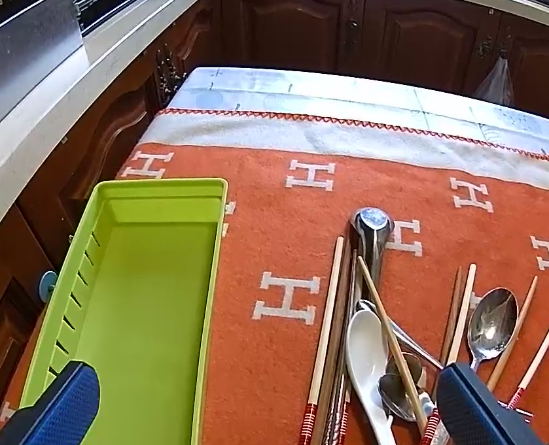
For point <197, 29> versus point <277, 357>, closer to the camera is point <277, 357>.
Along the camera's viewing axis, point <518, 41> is 854 mm out.
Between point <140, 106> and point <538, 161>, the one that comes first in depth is point <538, 161>.
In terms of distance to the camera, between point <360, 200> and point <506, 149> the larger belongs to point <506, 149>.
